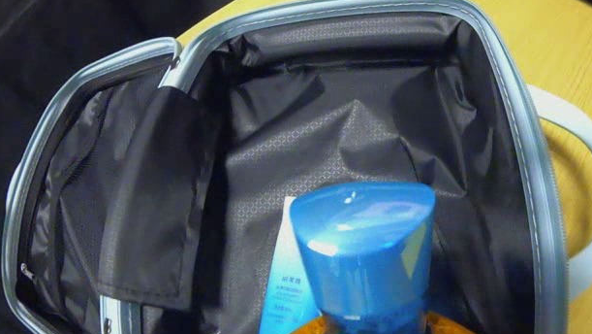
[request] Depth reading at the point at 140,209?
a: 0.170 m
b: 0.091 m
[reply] a: 0.170 m
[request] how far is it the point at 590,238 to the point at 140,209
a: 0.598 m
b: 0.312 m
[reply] b: 0.312 m
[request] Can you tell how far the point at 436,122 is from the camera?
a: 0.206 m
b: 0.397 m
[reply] a: 0.206 m
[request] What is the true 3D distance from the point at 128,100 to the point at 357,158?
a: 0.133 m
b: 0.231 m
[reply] b: 0.231 m
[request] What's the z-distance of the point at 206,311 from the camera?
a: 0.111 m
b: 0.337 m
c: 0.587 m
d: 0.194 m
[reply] d: 0.194 m
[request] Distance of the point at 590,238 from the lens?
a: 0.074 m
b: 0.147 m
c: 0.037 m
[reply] b: 0.147 m
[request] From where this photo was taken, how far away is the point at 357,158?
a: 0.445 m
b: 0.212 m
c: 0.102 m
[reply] b: 0.212 m
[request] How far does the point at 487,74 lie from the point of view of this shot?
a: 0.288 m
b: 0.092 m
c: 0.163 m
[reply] c: 0.163 m
